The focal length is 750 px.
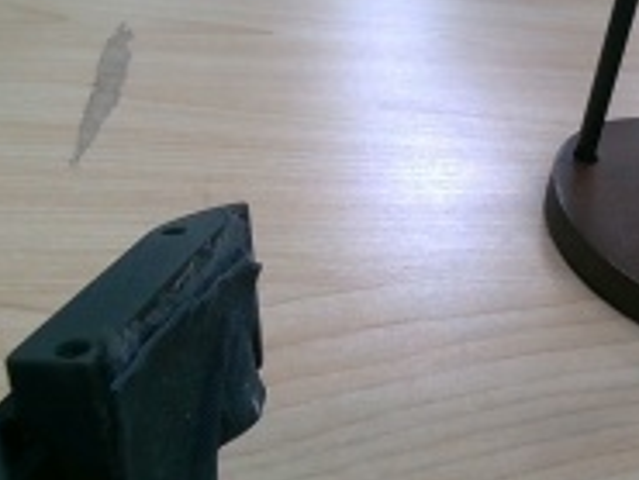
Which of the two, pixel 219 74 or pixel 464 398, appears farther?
pixel 219 74

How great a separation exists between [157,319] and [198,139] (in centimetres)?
16.6

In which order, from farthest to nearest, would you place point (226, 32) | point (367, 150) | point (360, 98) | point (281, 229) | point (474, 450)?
point (226, 32) > point (360, 98) > point (367, 150) > point (281, 229) > point (474, 450)

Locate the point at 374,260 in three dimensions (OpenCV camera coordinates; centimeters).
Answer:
(1.5, 0.5, 19.8)

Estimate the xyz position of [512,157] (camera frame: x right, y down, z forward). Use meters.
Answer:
(0.064, -0.028, 0.244)

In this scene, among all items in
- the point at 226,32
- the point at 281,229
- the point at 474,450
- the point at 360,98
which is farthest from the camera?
the point at 226,32

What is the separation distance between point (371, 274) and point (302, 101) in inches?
3.51

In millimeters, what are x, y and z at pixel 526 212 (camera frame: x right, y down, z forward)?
(62, -8, 219)

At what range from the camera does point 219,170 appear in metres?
0.226

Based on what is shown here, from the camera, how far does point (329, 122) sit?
0.252 m

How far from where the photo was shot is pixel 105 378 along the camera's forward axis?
6.9 cm

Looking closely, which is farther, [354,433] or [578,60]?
[578,60]

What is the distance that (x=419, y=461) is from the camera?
151 millimetres

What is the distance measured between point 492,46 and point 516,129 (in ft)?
0.227

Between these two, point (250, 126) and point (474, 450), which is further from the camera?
point (250, 126)

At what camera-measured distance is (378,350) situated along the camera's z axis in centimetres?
17.4

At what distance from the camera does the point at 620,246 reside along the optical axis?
0.190 m

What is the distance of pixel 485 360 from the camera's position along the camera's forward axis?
0.565 feet

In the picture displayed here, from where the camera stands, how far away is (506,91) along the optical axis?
0.922 ft

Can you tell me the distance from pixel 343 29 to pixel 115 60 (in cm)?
9.0

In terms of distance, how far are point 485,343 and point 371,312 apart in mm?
29

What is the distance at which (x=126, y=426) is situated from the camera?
71mm
